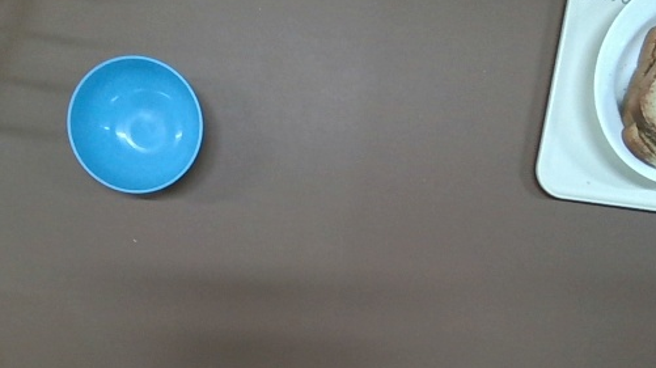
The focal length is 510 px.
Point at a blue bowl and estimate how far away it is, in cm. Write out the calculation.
Pixel: (135, 127)
Edges: (135, 56), (135, 193)
Apparent size = 193 - 56 = 137 px
Actual size ≈ 13.5 cm
Depth = focal length · actual size / apparent size = 510 · 13.5 / 137 = 50.3 cm
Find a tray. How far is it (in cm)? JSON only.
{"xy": [578, 166], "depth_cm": 56.5}
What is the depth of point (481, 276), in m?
0.577
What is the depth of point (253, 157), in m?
0.559
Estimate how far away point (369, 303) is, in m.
0.579
